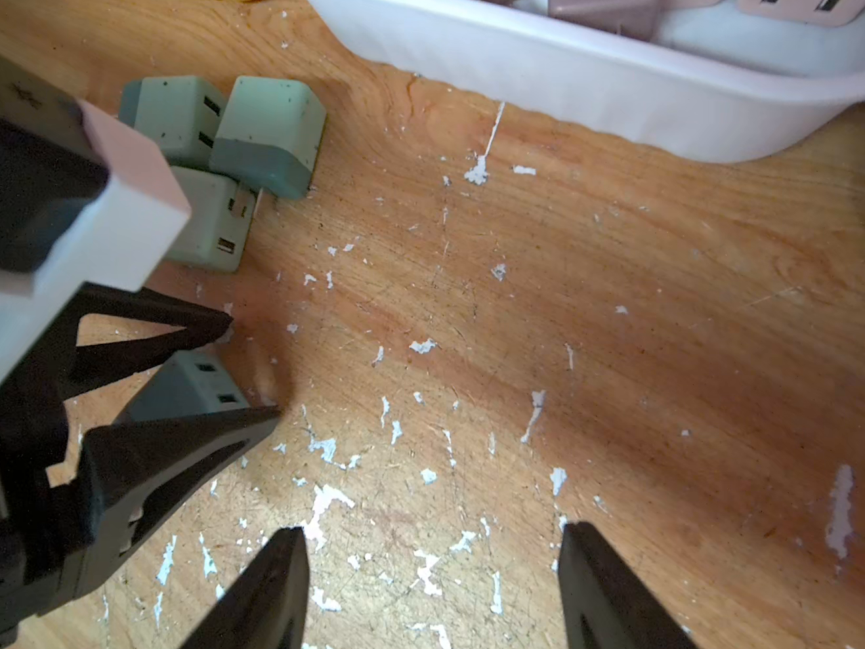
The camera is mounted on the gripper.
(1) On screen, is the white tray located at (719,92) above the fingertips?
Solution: yes
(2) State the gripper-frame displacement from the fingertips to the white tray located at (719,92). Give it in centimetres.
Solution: 8 to the right, 8 up and 7 forward
